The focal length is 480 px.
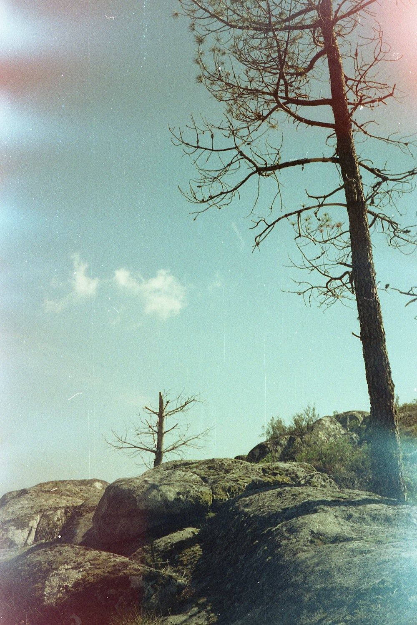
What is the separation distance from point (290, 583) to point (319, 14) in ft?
27.9

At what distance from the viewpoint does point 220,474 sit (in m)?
8.67

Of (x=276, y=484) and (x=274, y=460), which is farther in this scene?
(x=274, y=460)

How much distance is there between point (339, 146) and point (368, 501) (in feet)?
19.1

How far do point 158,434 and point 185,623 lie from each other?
12973mm

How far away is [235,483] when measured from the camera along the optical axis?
812 centimetres

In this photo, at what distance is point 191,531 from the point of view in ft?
23.3

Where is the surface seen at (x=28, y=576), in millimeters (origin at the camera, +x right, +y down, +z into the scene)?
(-2121, 3109, 5684)

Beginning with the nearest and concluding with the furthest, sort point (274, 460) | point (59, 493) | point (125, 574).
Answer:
point (125, 574), point (59, 493), point (274, 460)

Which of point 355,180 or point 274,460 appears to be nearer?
point 355,180

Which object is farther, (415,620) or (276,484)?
(276,484)

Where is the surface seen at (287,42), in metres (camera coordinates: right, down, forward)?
(1.25, -4.30, 7.66)

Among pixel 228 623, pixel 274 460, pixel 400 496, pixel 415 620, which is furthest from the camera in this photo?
pixel 274 460

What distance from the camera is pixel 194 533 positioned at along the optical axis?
700cm

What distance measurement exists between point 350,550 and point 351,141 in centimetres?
667

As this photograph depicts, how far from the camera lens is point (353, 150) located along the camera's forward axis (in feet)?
27.6

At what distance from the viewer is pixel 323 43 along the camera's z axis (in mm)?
8781

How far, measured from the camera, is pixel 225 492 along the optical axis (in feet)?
25.8

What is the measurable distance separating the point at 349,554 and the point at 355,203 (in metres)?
5.70

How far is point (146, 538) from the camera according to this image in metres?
7.20

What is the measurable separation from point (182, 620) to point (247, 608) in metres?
0.81

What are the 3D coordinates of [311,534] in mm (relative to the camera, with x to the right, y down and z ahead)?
(1043, 2248, 4871)

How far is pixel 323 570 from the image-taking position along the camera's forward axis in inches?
160
